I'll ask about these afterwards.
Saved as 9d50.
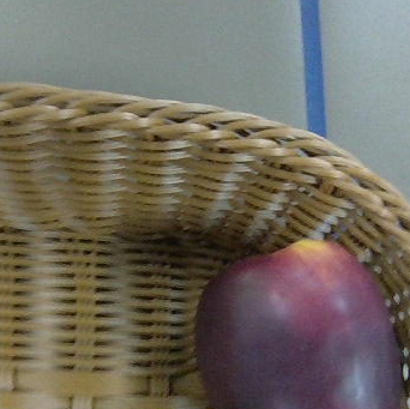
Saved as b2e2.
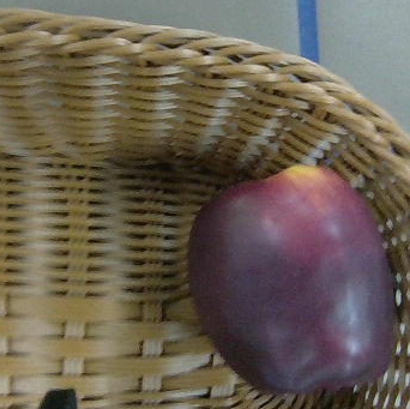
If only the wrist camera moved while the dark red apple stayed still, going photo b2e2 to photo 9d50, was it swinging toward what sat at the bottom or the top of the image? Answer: the top
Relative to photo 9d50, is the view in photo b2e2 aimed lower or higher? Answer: lower
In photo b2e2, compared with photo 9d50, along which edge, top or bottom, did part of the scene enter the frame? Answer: bottom
